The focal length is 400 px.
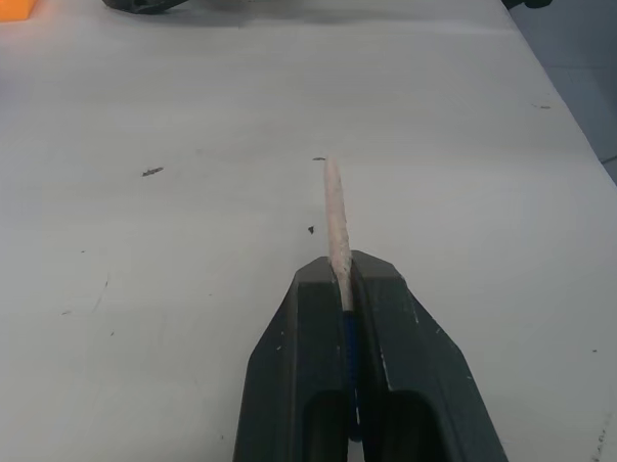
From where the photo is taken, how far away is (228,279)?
11.9 cm

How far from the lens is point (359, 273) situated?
0.081m

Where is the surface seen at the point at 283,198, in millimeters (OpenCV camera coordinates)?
(-8, -11, 137)

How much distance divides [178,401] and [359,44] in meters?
0.176

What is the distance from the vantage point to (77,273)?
0.402 feet

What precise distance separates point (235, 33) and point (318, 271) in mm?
172

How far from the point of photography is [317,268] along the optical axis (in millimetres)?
83

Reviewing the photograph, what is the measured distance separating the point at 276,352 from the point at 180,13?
22.0 centimetres

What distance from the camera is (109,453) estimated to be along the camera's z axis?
9.3 centimetres

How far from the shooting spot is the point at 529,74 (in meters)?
0.183

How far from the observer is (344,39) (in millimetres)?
200

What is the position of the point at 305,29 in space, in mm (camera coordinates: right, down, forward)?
(-2, -105, 207)

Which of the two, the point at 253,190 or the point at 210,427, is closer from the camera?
the point at 210,427

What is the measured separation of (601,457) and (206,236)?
0.386 ft

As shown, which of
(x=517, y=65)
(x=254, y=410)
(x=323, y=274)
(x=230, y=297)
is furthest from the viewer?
(x=517, y=65)

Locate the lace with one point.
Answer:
(335, 216)

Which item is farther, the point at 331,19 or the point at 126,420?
the point at 331,19

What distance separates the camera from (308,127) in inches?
6.26
